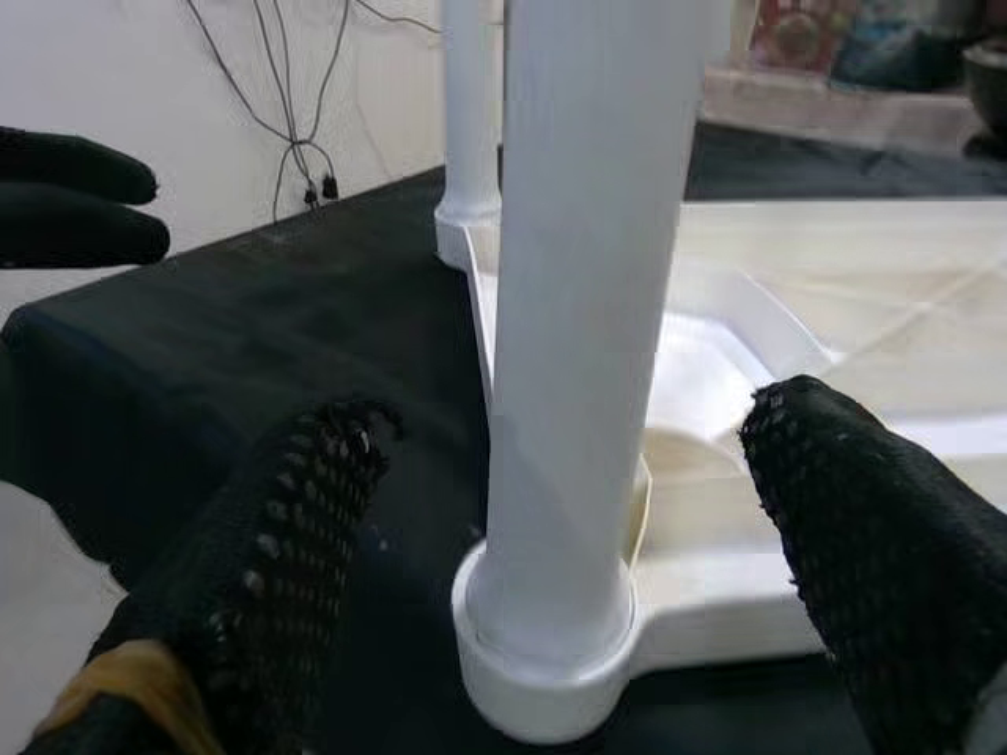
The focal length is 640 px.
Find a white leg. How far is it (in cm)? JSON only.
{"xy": [603, 71], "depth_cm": 10.7}
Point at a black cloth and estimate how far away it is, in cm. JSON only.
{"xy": [148, 373], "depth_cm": 31.2}
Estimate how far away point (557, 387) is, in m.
0.132
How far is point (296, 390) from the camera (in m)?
0.303
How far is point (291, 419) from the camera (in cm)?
8.4
